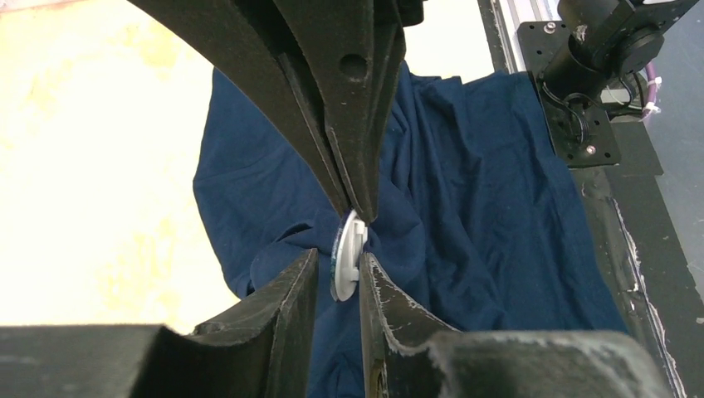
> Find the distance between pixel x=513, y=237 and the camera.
13.6 in.
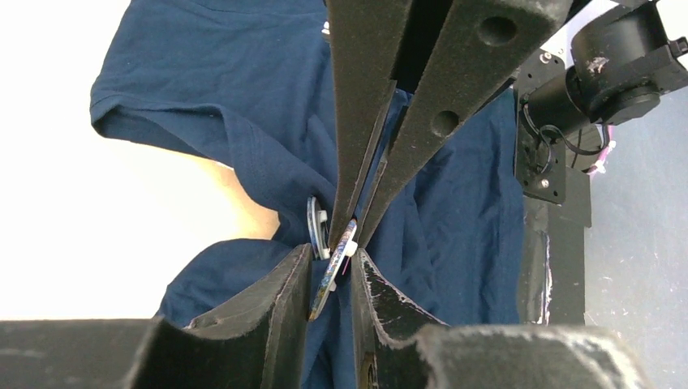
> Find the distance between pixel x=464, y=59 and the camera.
3.3 in.
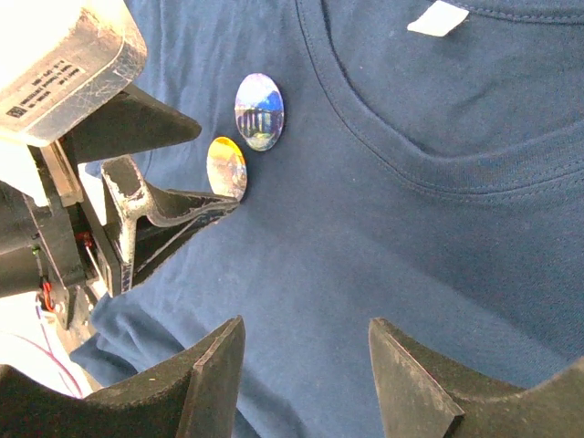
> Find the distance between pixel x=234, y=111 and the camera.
9.8 in.
